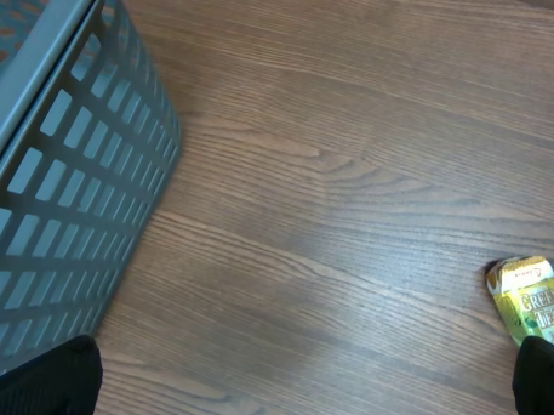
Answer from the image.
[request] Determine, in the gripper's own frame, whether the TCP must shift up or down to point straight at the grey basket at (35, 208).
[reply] down
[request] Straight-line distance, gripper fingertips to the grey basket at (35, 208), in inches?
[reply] 8.4 inches
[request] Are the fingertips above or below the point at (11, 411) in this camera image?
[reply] above
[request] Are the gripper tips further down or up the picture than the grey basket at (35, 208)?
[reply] down
